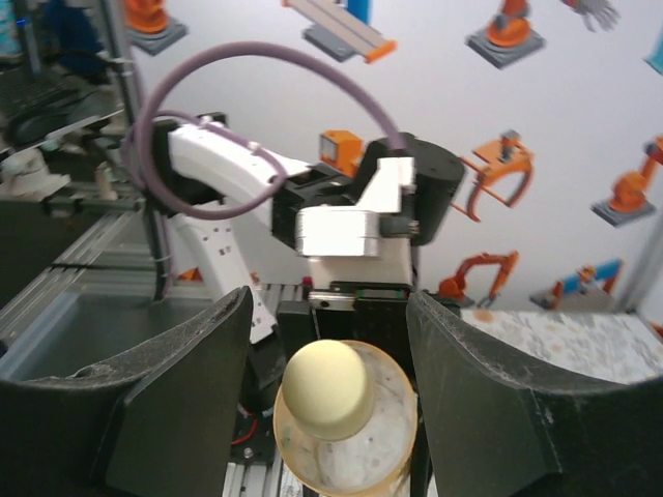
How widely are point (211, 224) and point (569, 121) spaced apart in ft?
2.081

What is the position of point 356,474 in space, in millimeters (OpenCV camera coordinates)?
(9, 85, 151)

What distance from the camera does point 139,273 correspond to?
0.925m

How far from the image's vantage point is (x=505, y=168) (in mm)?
763

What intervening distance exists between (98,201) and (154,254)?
1.694 ft

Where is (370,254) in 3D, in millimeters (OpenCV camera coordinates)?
(18, 4, 199)

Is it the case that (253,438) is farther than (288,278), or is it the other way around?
(288,278)

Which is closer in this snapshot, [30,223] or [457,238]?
[457,238]

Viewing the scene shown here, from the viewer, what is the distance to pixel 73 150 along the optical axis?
121.0 cm

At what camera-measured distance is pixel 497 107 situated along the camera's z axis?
2.312ft

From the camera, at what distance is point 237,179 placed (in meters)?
0.399

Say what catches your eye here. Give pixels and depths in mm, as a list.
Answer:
- yellowish cap (326,388): 132 mm

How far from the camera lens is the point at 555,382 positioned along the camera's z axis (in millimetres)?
68

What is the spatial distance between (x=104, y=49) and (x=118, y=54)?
24 millimetres

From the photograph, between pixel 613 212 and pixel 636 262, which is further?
pixel 636 262

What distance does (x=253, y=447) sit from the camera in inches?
22.29

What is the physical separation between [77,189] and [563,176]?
130.7cm

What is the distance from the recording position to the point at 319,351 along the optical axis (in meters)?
0.139
